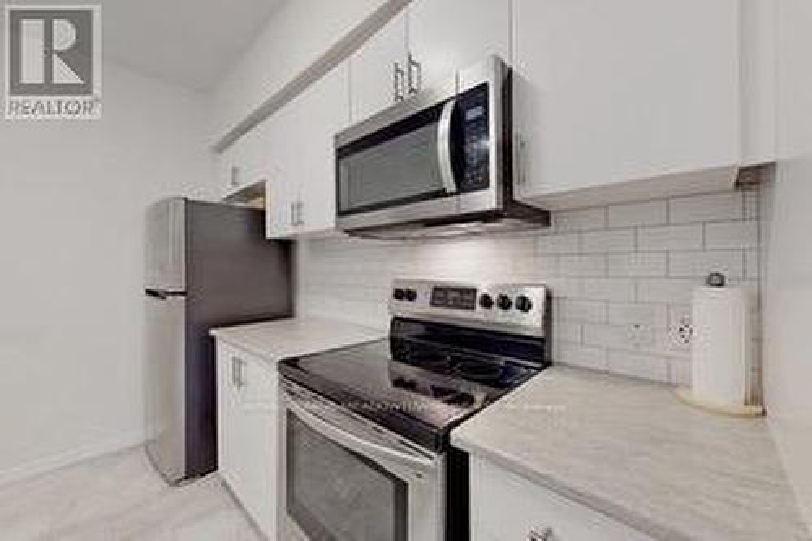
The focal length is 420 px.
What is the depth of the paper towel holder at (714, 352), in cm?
91.0
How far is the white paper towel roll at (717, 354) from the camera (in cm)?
90.5
